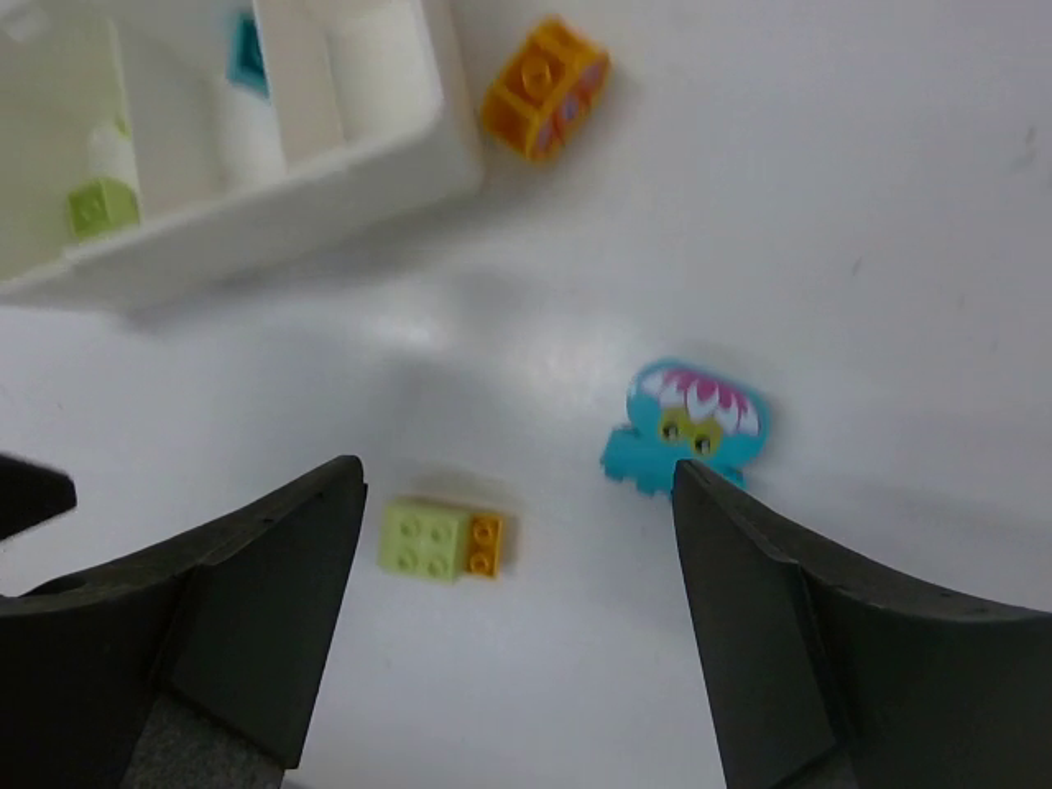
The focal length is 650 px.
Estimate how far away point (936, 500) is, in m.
0.286
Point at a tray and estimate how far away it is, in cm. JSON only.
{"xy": [331, 183], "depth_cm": 28.0}
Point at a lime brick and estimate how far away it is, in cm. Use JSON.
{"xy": [104, 204], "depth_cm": 38.7}
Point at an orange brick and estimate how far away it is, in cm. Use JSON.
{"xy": [546, 86], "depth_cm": 29.8}
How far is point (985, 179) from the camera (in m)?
0.284
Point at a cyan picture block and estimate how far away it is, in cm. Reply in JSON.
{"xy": [691, 419], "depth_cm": 28.5}
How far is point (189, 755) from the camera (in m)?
0.080
